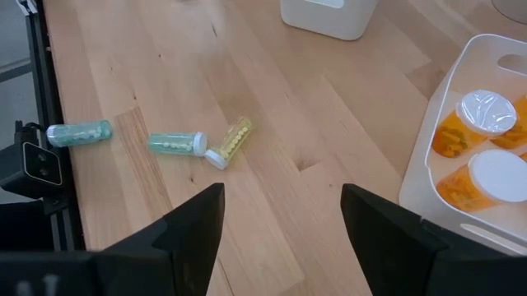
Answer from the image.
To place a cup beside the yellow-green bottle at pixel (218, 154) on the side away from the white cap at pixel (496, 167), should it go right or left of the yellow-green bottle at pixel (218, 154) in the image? left
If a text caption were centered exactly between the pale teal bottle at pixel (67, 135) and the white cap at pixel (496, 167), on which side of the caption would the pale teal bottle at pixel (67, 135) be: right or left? left
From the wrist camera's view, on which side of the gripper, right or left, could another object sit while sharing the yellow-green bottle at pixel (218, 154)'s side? left
